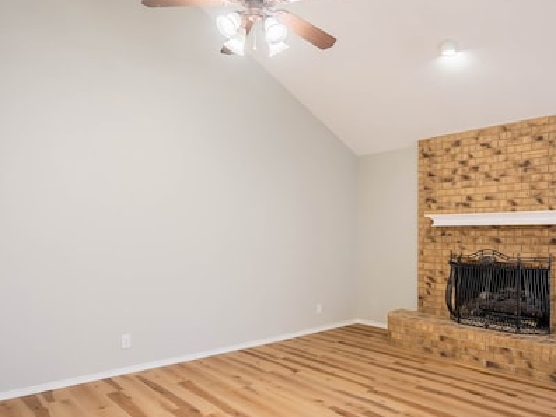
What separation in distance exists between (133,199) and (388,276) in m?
3.37

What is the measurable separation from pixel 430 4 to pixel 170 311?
3647 millimetres

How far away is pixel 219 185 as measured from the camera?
482 cm

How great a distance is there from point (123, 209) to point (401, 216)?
3.38 m

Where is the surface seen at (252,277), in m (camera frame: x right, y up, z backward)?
(-0.28, -0.81, -5.03)

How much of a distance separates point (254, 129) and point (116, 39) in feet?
5.41

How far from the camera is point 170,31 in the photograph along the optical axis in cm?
453

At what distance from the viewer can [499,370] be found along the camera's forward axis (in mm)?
3891

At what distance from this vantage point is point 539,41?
352 centimetres

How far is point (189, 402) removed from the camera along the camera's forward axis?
3.36m

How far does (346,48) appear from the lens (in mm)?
4485

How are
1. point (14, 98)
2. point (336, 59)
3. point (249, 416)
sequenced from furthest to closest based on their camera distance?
point (336, 59) > point (14, 98) > point (249, 416)

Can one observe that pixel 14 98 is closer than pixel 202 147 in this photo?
Yes

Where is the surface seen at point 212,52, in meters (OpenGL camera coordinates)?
(-0.68, 1.65, -4.82)

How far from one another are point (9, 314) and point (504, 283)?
15.1 ft

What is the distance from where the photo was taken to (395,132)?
17.9ft

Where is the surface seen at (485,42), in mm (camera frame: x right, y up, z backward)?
(1802, 1433, -3737)

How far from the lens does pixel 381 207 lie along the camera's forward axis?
19.4 feet

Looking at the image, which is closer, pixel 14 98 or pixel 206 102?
pixel 14 98

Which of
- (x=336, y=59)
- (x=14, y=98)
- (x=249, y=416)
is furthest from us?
(x=336, y=59)

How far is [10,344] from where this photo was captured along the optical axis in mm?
3578

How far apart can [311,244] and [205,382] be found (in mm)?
2398

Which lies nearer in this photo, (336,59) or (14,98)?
(14,98)
